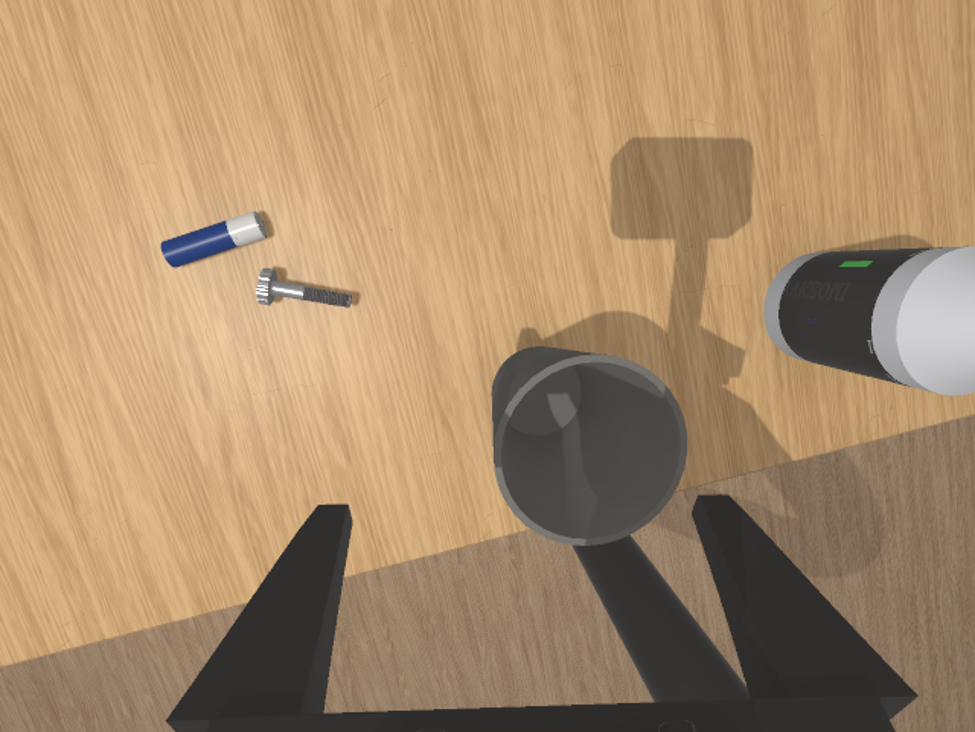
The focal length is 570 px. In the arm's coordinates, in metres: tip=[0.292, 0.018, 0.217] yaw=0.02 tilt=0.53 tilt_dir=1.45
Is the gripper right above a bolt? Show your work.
Bolt: at (296, 292)
Where the gripper would land: (462, 357)
Gap right in the picture ≈ -0.087 m
Gap up in the picture ≈ 0.040 m
Picture right, in the arm's axes = (cos(yaw), sin(yaw)) = (cos(0.02), sin(0.02)) = (1.000, 0.020)
Picture up, in the arm's axes = (-sin(yaw), cos(yaw)) = (-0.020, 1.000)
Move = gap right × picture right + gap up × picture up = -0.087 × (1.000, 0.020) + 0.040 × (-0.020, 1.000) = (-0.088, 0.038) m
New position = tip + move = (0.292, 0.018) + (-0.088, 0.038) = (0.204, 0.056) m
Length of the move = √((-0.088)² + 0.038²) = 0.096 m
Lined up (within 0.02 m)? 0.096 ≥ 0.02, so no
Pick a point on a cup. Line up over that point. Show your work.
Cup: at (584, 444)
Where the gripper would land: (462, 357)
Gap right in the picture ≈ 0.063 m
Gap up in the picture ≈ -0.044 m
Picture right, in the arm's axes = (cos(yaw), sin(yaw)) = (cos(0.02), sin(0.02)) = (1.000, 0.020)
Picture up, in the arm's axes = (-sin(yaw), cos(yaw)) = (-0.020, 1.000)
Move = gap right × picture right + gap up × picture up = 0.063 × (1.000, 0.020) + (-0.044) × (-0.020, 1.000) = (0.064, -0.043) m
New position = tip + move = (0.292, 0.018) + (0.064, -0.043) = (0.356, -0.025) m
Length of the move = √(0.064² + (-0.043)²) = 0.077 m
Lined up already (within 0.02 m)? 0.077 ≥ 0.02, so no
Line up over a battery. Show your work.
Battery: at (214, 240)
Where the gripper would land: (462, 357)
Gap right in the picture ≈ -0.126 m
Gap up in the picture ≈ 0.067 m
Picture right, in the arm's axes = (cos(yaw), sin(yaw)) = (cos(0.02), sin(0.02)) = (1.000, 0.020)
Picture up, in the arm's axes = (-sin(yaw), cos(yaw)) = (-0.020, 1.000)
Move = gap right × picture right + gap up × picture up = -0.126 × (1.000, 0.020) + 0.067 × (-0.020, 1.000) = (-0.127, 0.064) m
New position = tip + move = (0.292, 0.018) + (-0.127, 0.064) = (0.165, 0.082) m
Length of the move = √((-0.127)² + 0.064²) = 0.142 m
Lined up already (within 0.02 m)? 0.142 ≥ 0.02, so no
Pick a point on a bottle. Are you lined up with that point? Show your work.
Bottle: at (881, 314)
Where the gripper would land: (462, 357)
Gap right in the picture ≈ 0.183 m
Gap up in the picture ≈ 0.027 m
Picture right, in the arm's axes = (cos(yaw), sin(yaw)) = (cos(0.02), sin(0.02)) = (1.000, 0.020)
Picture up, in the arm's axes = (-sin(yaw), cos(yaw)) = (-0.020, 1.000)
Move = gap right × picture right + gap up × picture up = 0.183 × (1.000, 0.020) + 0.027 × (-0.020, 1.000) = (0.182, 0.031) m
New position = tip + move = (0.292, 0.018) + (0.182, 0.031) = (0.474, 0.049) m
Length of the move = √(0.182² + 0.031²) = 0.185 m
Lined up (within 0.02 m)? 0.185 ≥ 0.02, so no
